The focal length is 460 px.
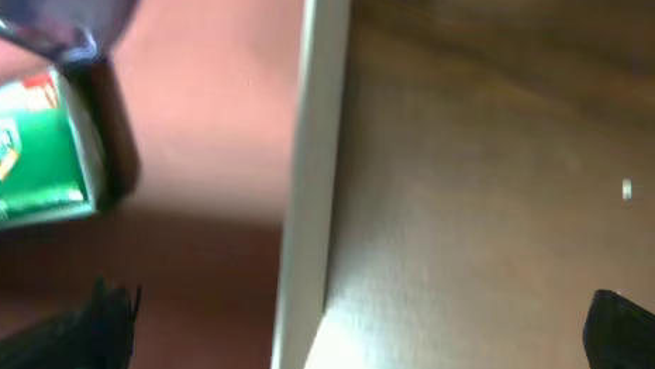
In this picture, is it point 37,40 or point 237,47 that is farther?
point 237,47

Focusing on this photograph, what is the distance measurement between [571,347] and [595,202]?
0.061 metres

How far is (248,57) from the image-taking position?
0.628 ft

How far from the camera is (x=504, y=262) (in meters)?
0.187

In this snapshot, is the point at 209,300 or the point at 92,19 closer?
the point at 92,19

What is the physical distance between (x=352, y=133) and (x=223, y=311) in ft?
0.313

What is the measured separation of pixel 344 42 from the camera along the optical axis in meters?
0.177

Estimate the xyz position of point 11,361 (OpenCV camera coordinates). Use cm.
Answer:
(-4.4, 2.5, 6.9)

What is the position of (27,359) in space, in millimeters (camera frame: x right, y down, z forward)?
(-44, 26, 71)

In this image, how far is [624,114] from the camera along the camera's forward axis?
0.176 meters

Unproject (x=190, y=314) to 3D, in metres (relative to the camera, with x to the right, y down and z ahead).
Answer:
(-0.059, 0.056, 0.206)

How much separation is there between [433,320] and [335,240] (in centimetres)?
5.3

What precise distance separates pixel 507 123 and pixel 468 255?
0.188 feet

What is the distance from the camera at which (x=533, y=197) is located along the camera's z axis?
18.3 centimetres

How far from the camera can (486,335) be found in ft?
0.628

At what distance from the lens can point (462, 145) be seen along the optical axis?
18.5 centimetres

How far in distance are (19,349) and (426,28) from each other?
0.545ft

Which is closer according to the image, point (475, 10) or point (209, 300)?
point (475, 10)

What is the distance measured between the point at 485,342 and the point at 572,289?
0.043 metres

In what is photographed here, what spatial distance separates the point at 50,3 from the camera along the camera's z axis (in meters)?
0.158

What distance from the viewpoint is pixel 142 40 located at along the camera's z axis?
197mm
